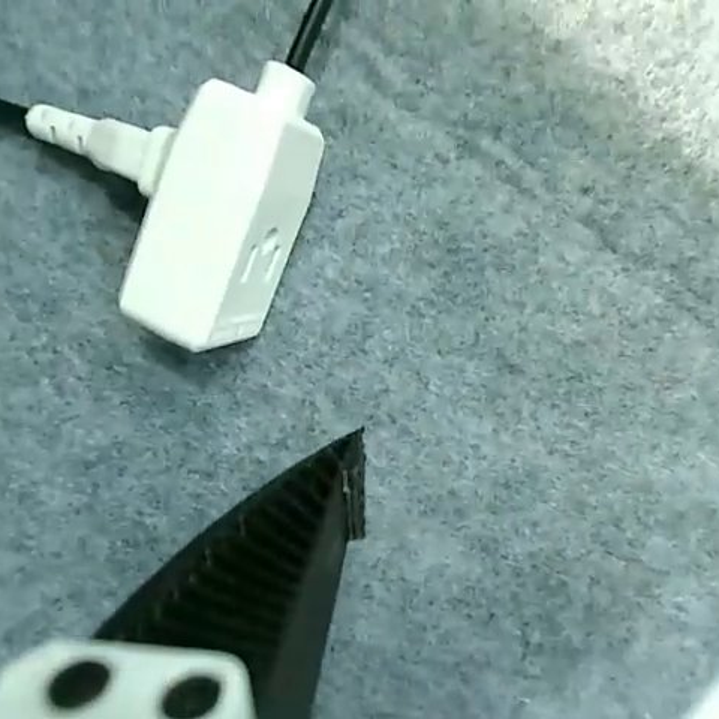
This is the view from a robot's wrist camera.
- the white socket grasp width: 3 centimetres
- the white socket len: 6 centimetres
- distance camera to the white socket: 12 centimetres
